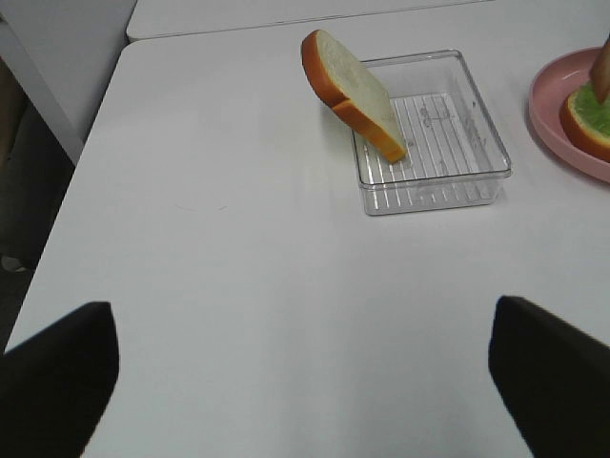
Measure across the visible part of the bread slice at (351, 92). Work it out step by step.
Actual size ≈ 14.4 cm
Opposite edges: (302, 42), (405, 146)
Size in pixels = √((405 - 302)² + (146 - 42)²) = 146 px
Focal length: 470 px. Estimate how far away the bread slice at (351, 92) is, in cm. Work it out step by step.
Depth = focal length × actual size / size in pixels = 470 × 14.4 / 146 = 46.4 cm
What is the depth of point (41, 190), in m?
0.697
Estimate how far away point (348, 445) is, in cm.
32.3
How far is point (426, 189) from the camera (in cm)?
42.2
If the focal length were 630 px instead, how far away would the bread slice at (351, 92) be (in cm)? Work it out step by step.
Depth = focal length × actual size / size in pixels = 630 × 14.4 / 146 = 62.1 cm
